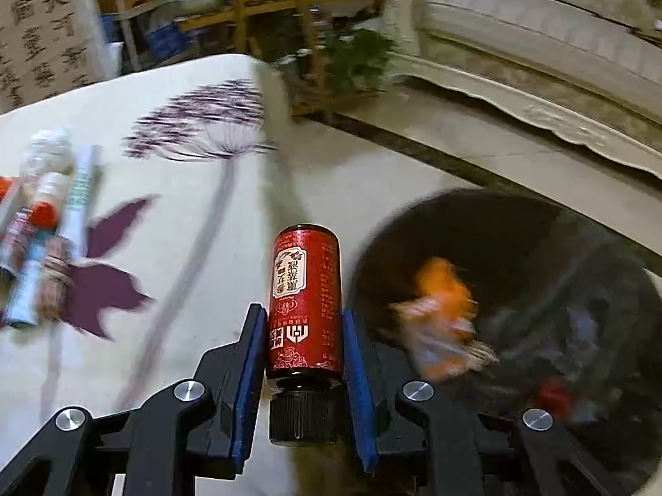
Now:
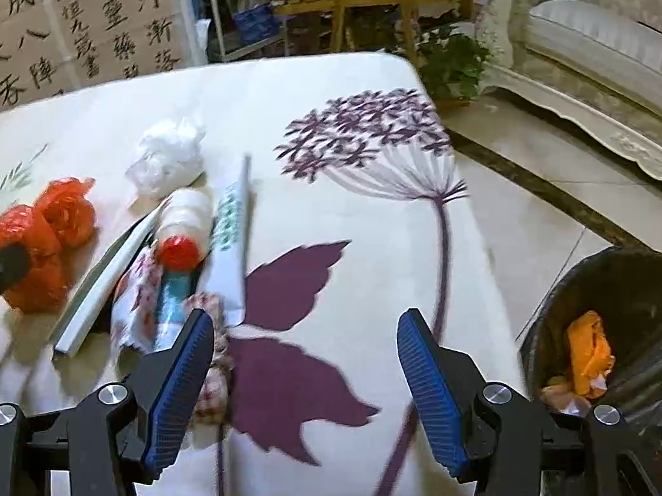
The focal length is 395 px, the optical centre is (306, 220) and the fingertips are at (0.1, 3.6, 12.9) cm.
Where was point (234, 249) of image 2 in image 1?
[80, 208]
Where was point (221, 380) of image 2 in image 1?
[56, 288]
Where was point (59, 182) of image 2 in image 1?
out of view
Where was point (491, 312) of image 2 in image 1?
[248, 230]
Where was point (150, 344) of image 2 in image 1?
[20, 273]
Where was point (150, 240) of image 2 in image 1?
[25, 208]
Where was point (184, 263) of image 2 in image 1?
[44, 221]
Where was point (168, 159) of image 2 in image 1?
[48, 155]
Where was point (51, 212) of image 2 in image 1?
out of view
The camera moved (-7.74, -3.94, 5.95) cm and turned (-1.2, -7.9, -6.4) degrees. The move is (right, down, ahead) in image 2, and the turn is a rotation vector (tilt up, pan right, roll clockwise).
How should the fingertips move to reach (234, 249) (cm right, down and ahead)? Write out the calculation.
Same point in image 1: (80, 208)
Lens distortion: too large to triangulate
Estimated depth ≈ 18.0 cm
Right of the camera = (x − centre x) × depth ÷ focal length = (234 − 306) × 18.0 ÷ 395 = -3.3 cm
Down from the camera = (y − centre y) × depth ÷ focal length = (249 − 220) × 18.0 ÷ 395 = 1.3 cm
From the fingertips = (right, down, depth) − fingertips = (-3.3, 1.3, 18.0) − (0.1, 3.6, 12.9) = (-3.4, -2.3, 5.1) cm
Between the fingers? no
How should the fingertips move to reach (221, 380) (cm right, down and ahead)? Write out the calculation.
Same point in image 1: (56, 288)
Lens distortion: noticeable, but triangulation still works here
With the camera's turn undone = (56, 288) rotated by (1.2, 7.9, 6.4) degrees = (122, 252)
Shift in y = 252 − 380 = -128 px
Pixels from centre = 252 − 220 = 32 px
Depth = (focal length × move down − pixels from centre × move ahead) ÷ shift = (395 × (-3.94) − 32 × 5.95) ÷ (-128) = (-1556.3 − 190.4) ÷ (-128) = -1746.7 ÷ (-128) = 13.6 cm
Right of the camera ≈ -3.2 cm
Down from the camera ≈ 6.0 cm
From the fingertips = (right, down, depth) − fingertips = (-3.2, 6.0, 13.6) − (0.1, 3.6, 12.9) = (-3.3, 2.4, 0.7) cm
Between the fingers? no
